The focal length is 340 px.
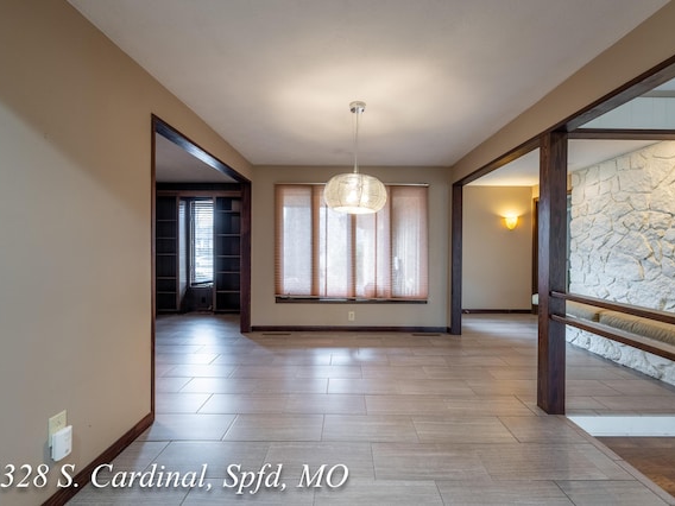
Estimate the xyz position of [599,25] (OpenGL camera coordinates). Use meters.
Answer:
(1.40, 1.21, -1.74)

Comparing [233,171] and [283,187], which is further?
[283,187]

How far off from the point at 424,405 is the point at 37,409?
233 centimetres

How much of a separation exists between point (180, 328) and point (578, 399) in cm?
515

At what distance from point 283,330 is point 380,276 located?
1.65m

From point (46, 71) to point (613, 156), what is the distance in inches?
214

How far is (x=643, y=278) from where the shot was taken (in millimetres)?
3713

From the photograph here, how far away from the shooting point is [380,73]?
7.44ft

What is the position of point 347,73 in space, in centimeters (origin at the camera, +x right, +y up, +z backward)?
(7, 122, -228)

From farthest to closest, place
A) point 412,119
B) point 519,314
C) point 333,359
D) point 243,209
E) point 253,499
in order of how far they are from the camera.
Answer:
point 519,314 → point 243,209 → point 333,359 → point 412,119 → point 253,499

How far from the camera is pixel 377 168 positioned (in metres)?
4.98

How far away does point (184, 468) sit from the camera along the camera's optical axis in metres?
1.90

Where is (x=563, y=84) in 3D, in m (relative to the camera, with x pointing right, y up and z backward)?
(1.60, 1.19, -2.31)

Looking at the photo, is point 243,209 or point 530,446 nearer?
point 530,446

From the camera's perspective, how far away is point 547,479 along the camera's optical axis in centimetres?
177

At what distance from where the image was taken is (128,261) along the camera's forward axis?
2137 millimetres

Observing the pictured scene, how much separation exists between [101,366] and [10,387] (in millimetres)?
508

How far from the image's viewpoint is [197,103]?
279cm

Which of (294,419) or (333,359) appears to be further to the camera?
(333,359)

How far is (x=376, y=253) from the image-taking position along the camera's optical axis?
4.97m

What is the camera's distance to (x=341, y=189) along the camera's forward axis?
3.00 metres

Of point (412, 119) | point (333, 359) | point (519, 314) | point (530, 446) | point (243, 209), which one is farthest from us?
point (519, 314)

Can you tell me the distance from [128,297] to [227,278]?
4.74m
